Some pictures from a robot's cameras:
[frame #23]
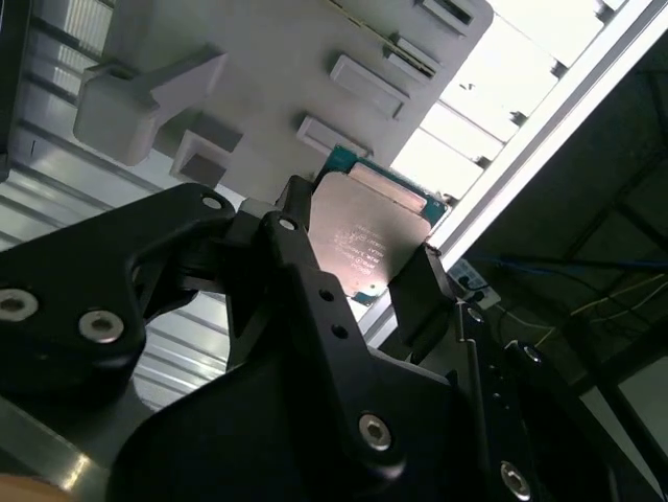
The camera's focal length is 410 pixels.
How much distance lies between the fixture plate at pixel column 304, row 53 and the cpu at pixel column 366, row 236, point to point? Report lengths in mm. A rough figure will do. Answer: 191
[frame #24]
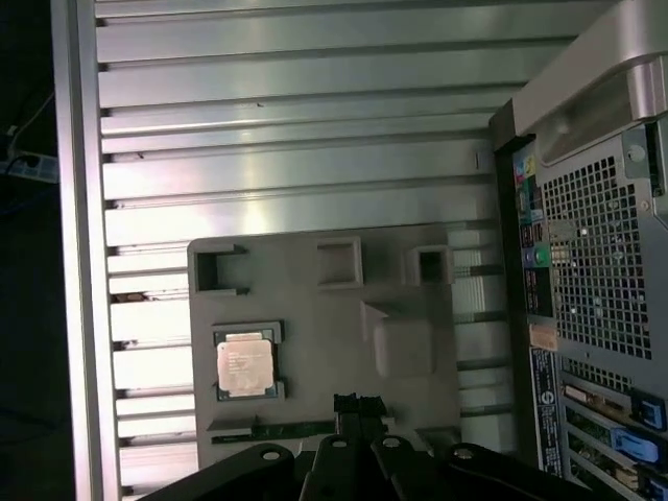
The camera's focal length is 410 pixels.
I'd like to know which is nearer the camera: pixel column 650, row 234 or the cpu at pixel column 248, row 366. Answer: pixel column 650, row 234
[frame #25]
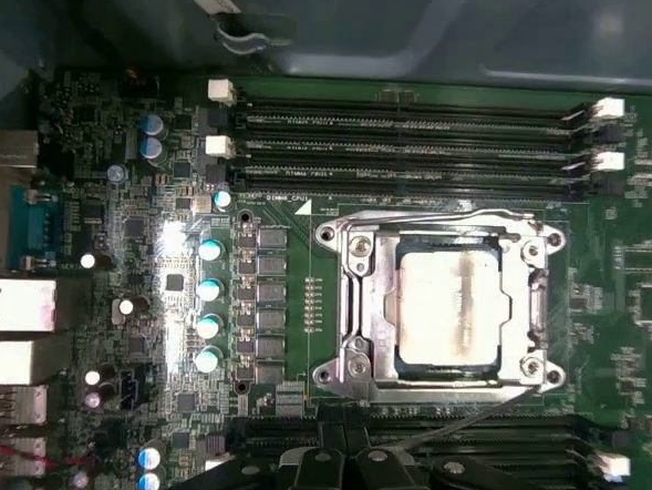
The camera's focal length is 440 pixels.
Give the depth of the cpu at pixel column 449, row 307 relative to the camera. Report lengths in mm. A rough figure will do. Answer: 171
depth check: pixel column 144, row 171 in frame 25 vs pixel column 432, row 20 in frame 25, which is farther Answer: pixel column 144, row 171 in frame 25
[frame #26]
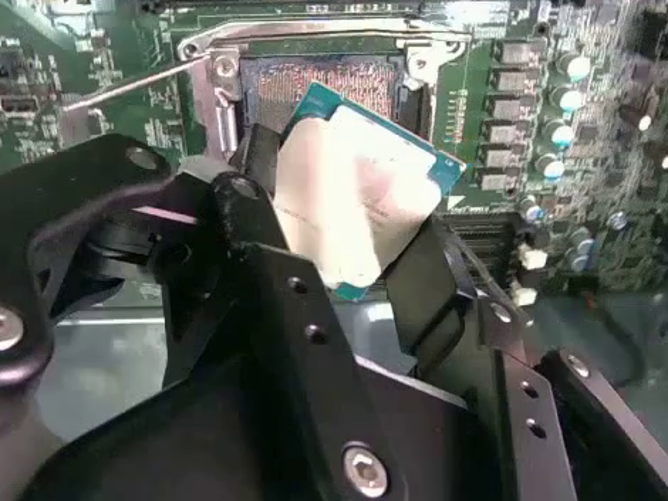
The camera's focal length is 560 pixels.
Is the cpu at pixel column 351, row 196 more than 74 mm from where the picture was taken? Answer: Yep.
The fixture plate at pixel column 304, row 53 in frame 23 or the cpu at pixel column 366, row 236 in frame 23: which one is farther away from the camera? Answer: fixture plate
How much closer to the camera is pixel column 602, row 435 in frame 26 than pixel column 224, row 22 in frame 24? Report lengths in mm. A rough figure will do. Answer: 252
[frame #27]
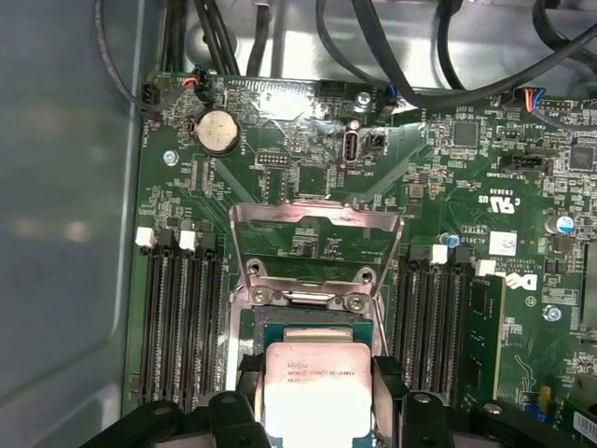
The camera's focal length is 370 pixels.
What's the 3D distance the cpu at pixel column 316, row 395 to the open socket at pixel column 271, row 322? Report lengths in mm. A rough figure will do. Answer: 33
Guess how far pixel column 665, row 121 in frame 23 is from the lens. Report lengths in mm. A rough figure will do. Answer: 1066
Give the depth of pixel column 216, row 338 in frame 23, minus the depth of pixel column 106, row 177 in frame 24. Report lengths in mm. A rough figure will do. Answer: 89
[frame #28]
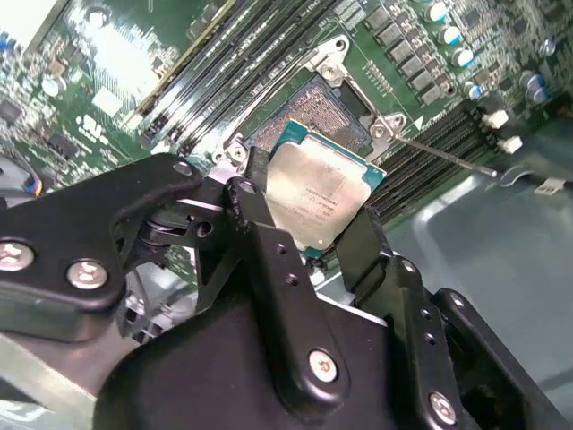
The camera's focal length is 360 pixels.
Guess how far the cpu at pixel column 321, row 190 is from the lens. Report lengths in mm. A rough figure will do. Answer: 142
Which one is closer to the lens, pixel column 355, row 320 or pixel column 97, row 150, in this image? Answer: pixel column 355, row 320
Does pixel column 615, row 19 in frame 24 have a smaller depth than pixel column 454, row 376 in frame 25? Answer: Nope.
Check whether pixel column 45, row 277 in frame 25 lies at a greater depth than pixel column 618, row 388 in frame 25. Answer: Nope.
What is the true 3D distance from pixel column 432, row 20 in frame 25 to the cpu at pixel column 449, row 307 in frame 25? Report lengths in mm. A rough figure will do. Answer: 102
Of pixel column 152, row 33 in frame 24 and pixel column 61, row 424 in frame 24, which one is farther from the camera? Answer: pixel column 61, row 424 in frame 24
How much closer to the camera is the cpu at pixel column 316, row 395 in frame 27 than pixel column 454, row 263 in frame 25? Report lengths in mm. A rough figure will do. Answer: 29
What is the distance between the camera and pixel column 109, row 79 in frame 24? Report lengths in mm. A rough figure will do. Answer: 351
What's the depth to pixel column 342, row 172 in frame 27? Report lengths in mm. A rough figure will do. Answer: 186
